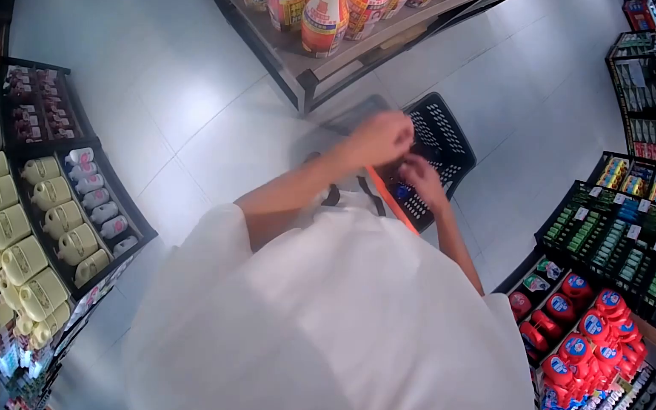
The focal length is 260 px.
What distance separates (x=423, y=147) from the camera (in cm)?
133.2

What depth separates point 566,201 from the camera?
5.265 ft

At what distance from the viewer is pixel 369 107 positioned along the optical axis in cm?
145.3

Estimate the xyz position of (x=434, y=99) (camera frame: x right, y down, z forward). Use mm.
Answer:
(439, -440, 974)

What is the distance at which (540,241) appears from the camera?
165.3 cm

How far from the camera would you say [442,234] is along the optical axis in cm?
48.7

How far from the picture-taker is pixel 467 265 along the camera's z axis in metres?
0.448

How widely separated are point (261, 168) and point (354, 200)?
0.959m

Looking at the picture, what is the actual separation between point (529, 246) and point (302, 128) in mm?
2039

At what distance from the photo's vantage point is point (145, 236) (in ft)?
4.330

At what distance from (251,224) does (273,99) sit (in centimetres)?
110.0

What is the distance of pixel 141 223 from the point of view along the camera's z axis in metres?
1.308

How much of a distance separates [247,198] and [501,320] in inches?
16.88

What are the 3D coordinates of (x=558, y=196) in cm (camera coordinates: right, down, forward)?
(198.4, -6.0, 163.1)

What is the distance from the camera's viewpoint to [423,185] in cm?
51.5

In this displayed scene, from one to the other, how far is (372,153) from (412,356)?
0.315 m

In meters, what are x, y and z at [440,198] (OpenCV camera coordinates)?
(0.229, -0.013, 0.504)
